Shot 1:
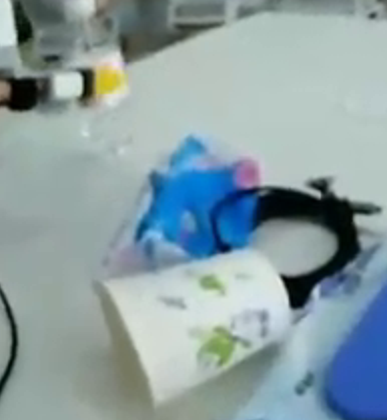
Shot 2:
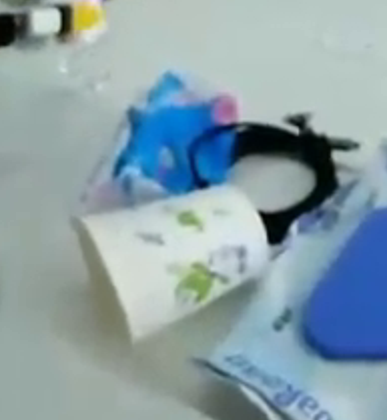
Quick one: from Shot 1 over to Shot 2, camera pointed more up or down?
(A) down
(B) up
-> A
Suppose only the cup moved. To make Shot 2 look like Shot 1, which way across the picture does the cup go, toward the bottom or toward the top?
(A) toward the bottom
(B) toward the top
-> A
